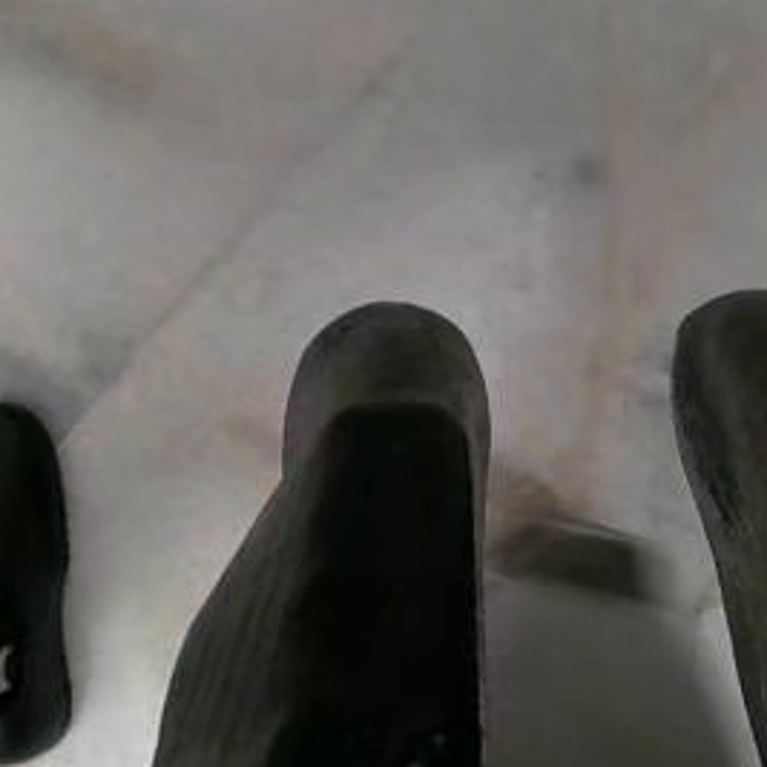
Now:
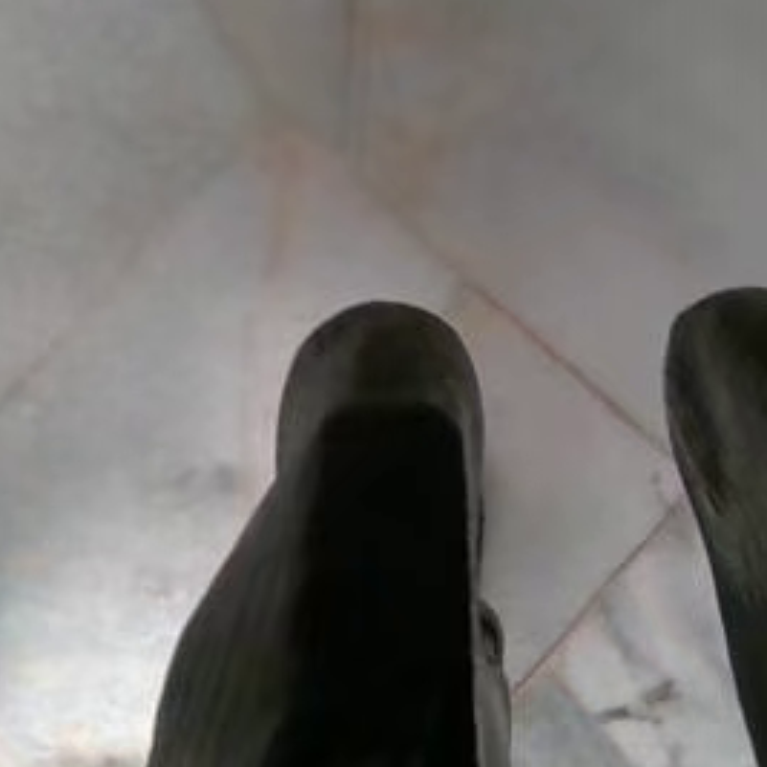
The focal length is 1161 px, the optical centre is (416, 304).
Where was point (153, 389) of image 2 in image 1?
[510, 83]
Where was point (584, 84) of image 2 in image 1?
out of view
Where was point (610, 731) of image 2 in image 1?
out of view
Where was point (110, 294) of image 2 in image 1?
out of view
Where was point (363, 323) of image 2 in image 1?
on the gripper
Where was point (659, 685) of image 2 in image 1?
out of view
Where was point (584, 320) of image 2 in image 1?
out of view
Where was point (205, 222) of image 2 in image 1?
out of view
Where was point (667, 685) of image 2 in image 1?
out of view
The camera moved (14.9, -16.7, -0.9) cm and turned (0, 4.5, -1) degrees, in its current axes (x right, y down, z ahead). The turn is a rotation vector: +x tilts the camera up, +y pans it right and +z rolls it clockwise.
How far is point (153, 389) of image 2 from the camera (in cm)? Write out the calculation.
In image 1: (510, 83)
Lens distortion: small
Corrected for the turn = (510, 83) rotated by (0, -4.5, 1) degrees = (422, 85)
Shift in y = 85 - 389 = -304 px
Pixels from centre = 85 - 304 = -219 px
Depth = (focal length × move down - pixels from centre × move ahead) / shift = (1161 × (-16.7) - (-219) × (-0.9)) / (-304) = (-19388.7 - 197.1) / (-304) = -19585.8 / (-304) = 64.4 cm
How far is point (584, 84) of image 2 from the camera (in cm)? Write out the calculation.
In image 1: out of view, so can't triangulate
Depth ≈ 64.9 cm
